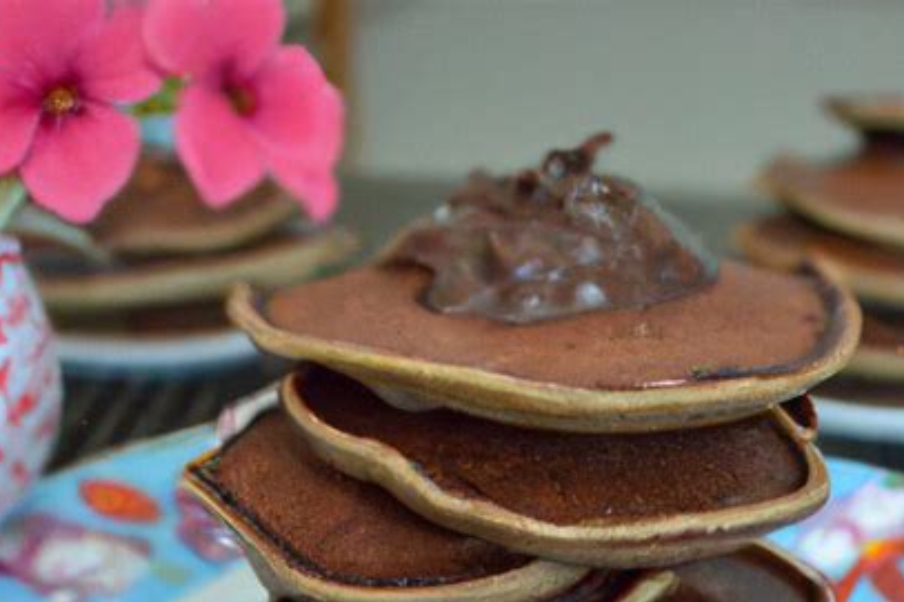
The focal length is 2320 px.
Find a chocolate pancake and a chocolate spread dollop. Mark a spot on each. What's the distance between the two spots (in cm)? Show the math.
Chocolate pancake: at (576, 352), depth: about 33.9 cm
Chocolate spread dollop: at (549, 245), depth: about 35.8 cm
Offset across the image: about 1.8 cm
Depth offset = 35.8 - 33.9 = 1.9 cm
Straight-line distance = sqrt(offset across the image^2 + depth offset^2) = sqrt(1.8^2 + 1.9^2) = 2.6 cm
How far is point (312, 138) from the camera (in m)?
0.406
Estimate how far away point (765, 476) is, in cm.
34.5
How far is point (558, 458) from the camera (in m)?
0.343
